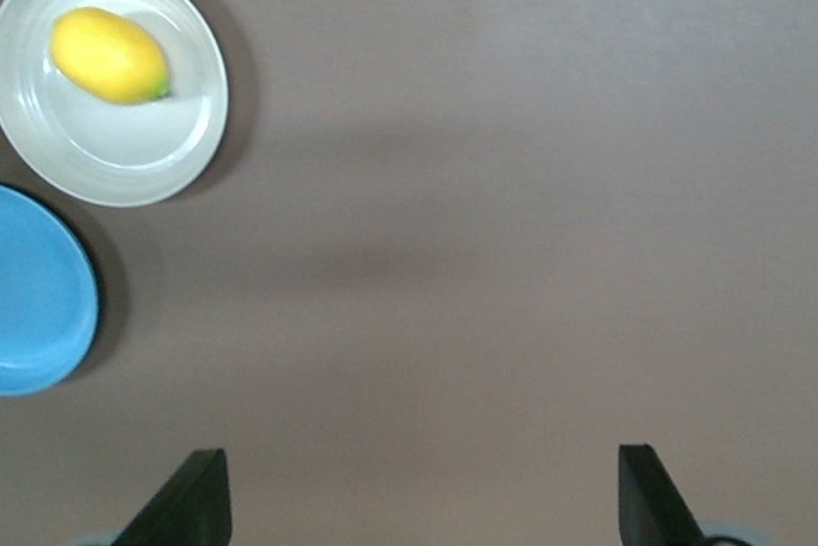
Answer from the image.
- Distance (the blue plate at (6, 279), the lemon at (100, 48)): 25.1 cm
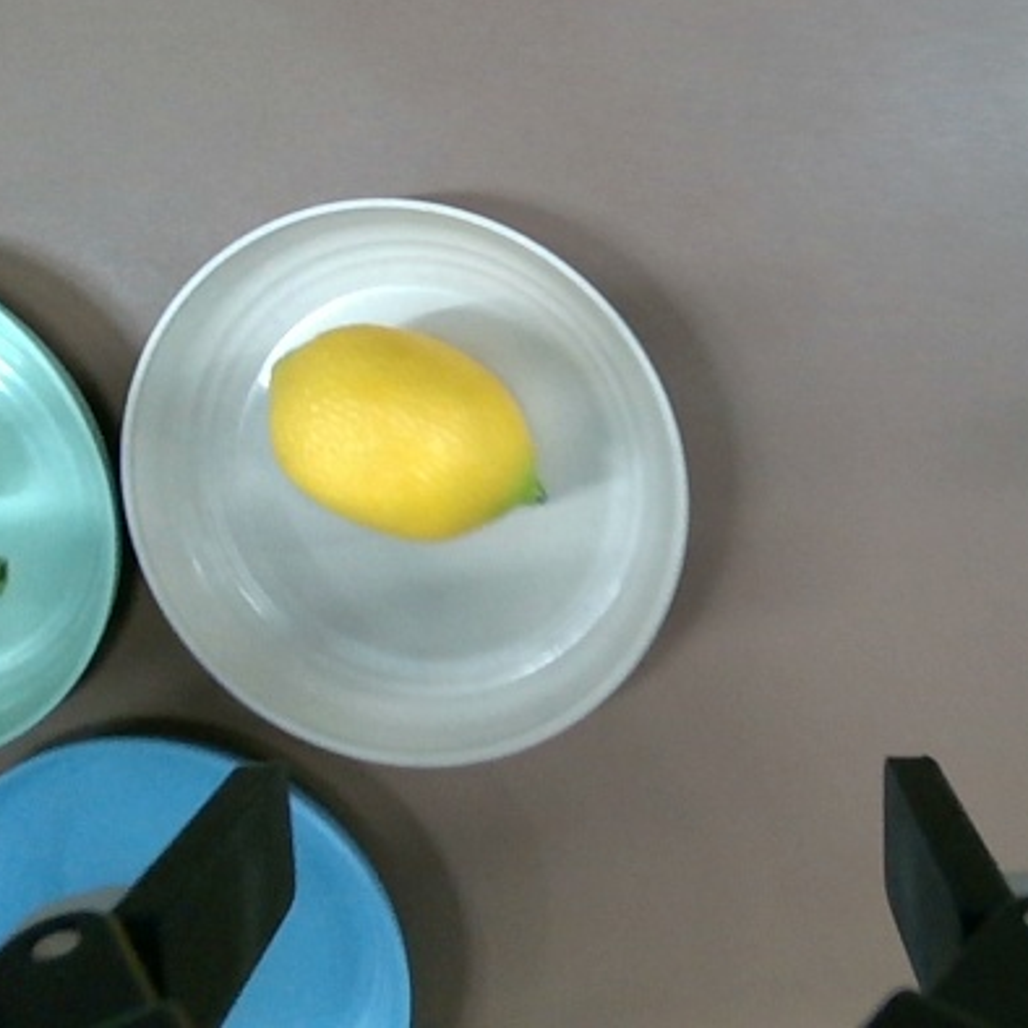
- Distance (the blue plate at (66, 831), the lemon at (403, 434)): 25.1 cm
